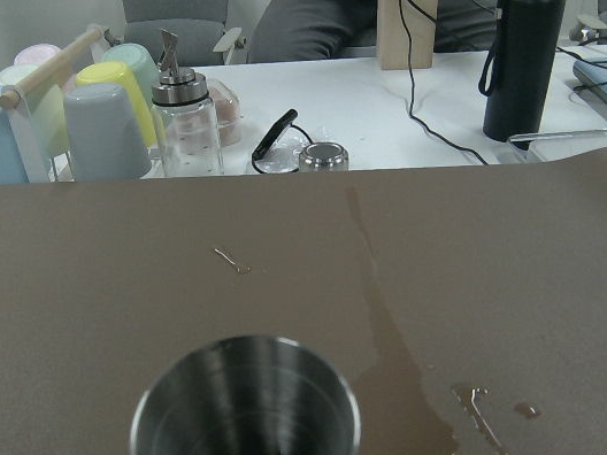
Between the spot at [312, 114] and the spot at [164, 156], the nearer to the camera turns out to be the spot at [164, 156].
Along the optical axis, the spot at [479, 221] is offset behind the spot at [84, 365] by 99 millimeters.
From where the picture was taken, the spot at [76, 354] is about 286 millimeters away.
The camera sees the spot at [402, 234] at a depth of 367 millimeters.
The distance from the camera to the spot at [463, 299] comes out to 312 millimeters.
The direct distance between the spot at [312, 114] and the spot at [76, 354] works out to 617 millimeters.
